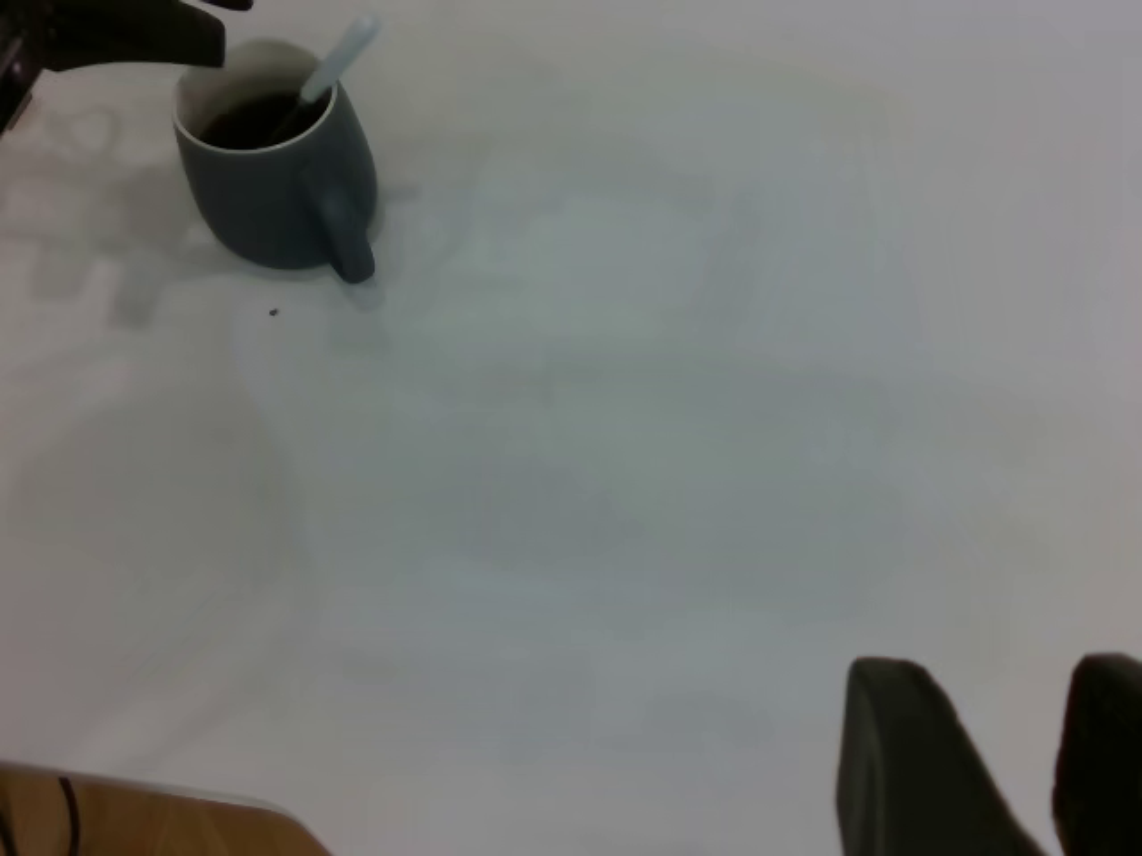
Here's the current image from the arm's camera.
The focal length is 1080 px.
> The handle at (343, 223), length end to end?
6.5 cm.
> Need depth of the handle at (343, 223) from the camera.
54.8 cm.
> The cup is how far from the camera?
53.9 cm.
